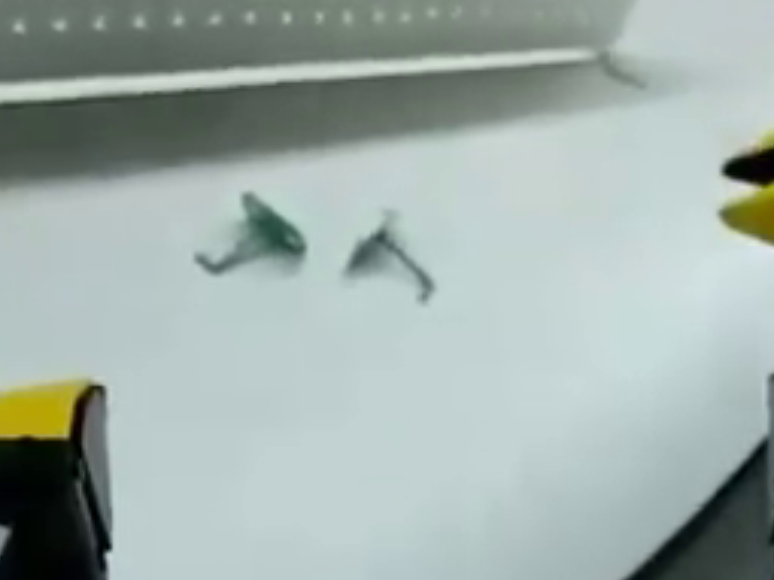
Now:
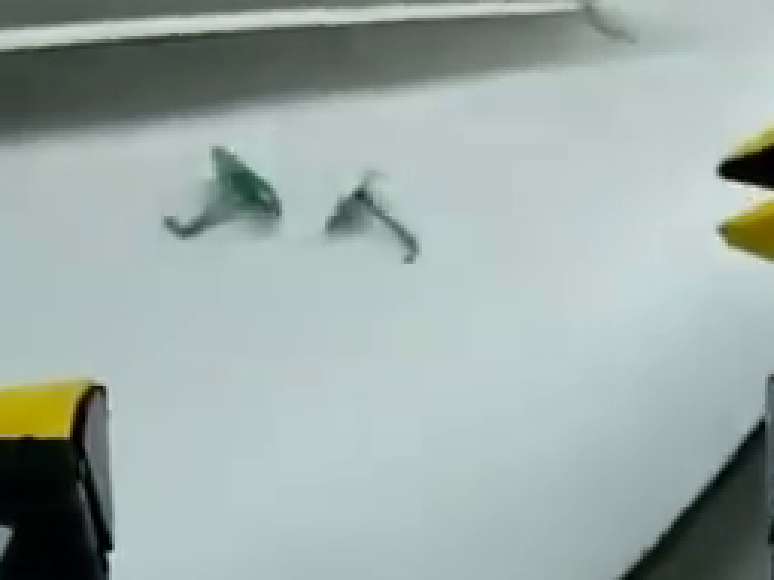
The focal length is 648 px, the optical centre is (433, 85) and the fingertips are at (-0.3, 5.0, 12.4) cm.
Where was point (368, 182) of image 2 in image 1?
[388, 223]
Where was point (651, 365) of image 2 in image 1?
[657, 392]
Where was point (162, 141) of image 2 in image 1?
[192, 185]
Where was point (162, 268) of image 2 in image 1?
[188, 304]
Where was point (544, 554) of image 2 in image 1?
[548, 562]
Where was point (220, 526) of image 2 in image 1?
[233, 538]
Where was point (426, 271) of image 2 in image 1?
[441, 309]
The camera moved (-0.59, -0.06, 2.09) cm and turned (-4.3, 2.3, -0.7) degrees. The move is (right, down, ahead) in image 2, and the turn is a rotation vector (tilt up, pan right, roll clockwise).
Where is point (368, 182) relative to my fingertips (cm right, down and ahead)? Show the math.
Match in image 1: (388, 223)
Lens distortion: small
Without the rotation = (388, 223) rotated by (4.3, -2.3, 0.7) degrees = (361, 173)
Parallax in y = 173 - 182 = -9 px, too small to triangulate
Depth by eye ≈ 32.4 cm
Right of the camera = (x - centre x) * depth / focal length = (368 - 433) * 32.4 / 648 = -3.2 cm
Down from the camera = (y - centre y) * depth / focal length = (182 - 85) * 32.4 / 648 = 4.8 cm
From the fingertips = (right, down, depth) - fingertips = (-3.2, 4.8, 32.4) - (-0.3, 5.0, 12.4) = (-2.9, -0.2, 20.0) cm
Between the fingers? no
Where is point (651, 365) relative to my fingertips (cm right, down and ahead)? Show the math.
Match in image 1: (657, 392)
Lens distortion: too large to triangulate
Depth by eye ≈ 27.2 cm
Right of the camera ≈ 10.3 cm
Down from the camera ≈ 13.2 cm
From the fingertips = (right, down, depth) - fingertips = (10.3, 13.2, 27.2) - (-0.3, 5.0, 12.4) = (10.6, 8.2, 14.8) cm
Between the fingers? no
